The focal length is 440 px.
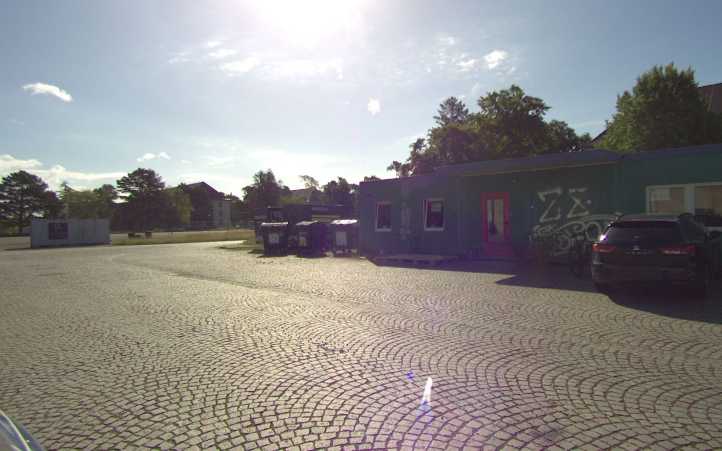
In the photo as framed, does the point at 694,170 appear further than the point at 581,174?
No

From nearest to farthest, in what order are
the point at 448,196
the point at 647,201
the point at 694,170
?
the point at 694,170 → the point at 647,201 → the point at 448,196

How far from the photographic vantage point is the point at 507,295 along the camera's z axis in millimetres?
8303

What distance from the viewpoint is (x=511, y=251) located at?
13.8 m

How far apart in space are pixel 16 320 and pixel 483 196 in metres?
12.2

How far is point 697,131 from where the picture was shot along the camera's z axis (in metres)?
29.8

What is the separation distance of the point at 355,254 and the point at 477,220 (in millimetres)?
6389

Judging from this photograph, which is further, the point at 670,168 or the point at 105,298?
the point at 670,168

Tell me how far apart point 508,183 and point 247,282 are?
8447 millimetres

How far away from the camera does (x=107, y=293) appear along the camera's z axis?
10136 mm

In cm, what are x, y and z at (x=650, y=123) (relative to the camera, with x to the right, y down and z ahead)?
(2180, -747, 3251)

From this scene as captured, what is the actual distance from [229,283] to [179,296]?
2655 mm

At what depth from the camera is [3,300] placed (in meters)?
9.59

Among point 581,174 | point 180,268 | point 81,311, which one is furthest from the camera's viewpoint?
point 180,268

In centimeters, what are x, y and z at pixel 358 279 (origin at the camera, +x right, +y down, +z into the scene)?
(-5, 136, 1151)

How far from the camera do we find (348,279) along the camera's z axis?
11.6 m

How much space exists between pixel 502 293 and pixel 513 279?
1.84m

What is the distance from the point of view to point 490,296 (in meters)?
8.42

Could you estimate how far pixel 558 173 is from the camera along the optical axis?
12.8 meters

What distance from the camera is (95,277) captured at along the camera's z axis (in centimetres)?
1375

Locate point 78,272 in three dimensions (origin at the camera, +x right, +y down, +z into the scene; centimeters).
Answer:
(-956, 157, 1522)

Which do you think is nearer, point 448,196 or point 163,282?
point 163,282

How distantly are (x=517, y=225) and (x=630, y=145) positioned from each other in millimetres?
23502
